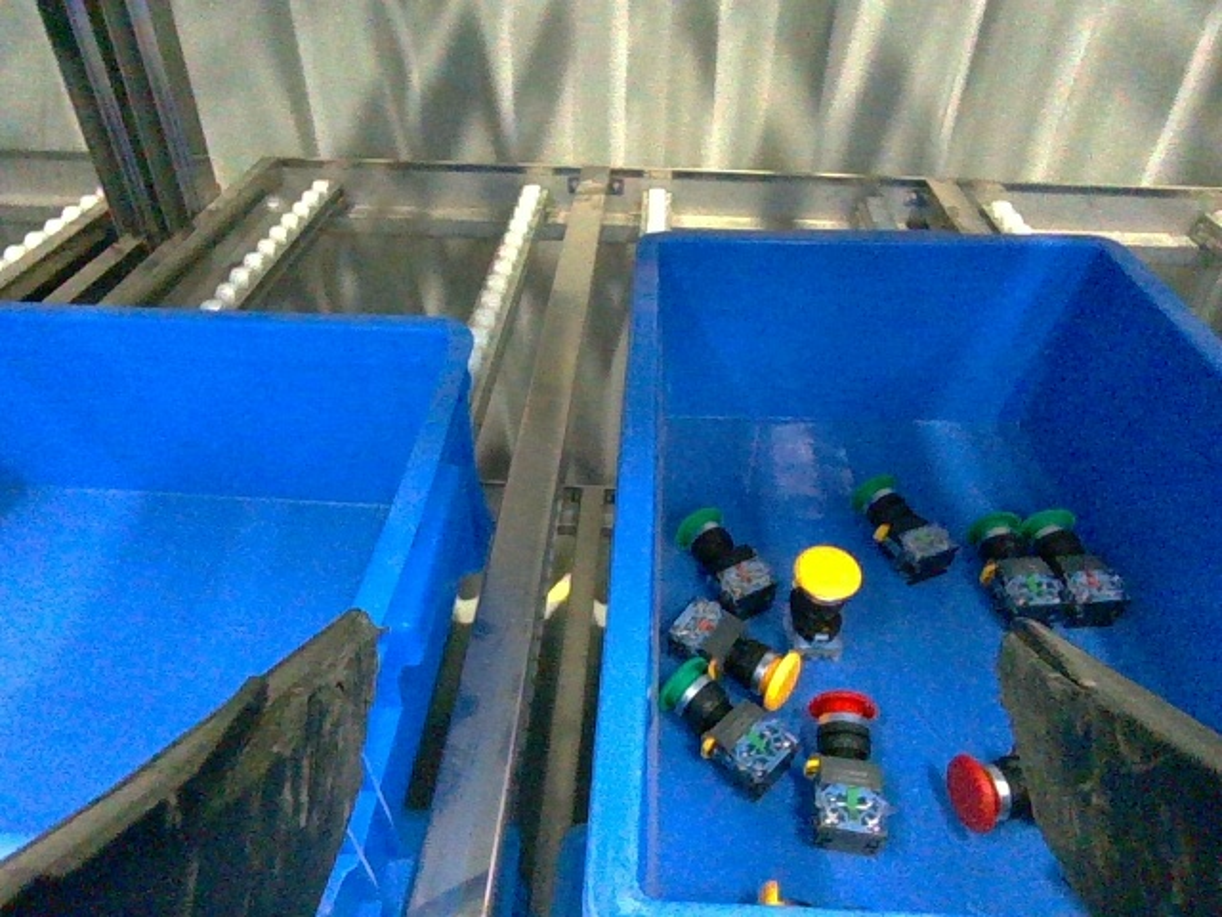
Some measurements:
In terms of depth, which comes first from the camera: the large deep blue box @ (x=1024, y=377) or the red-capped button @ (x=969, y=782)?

The red-capped button.

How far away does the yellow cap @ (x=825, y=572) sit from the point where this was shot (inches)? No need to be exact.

Around 19 in.

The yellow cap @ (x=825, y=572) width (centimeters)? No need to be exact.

Around 4 cm.

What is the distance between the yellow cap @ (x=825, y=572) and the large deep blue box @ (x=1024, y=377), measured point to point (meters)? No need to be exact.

Around 0.30 m.

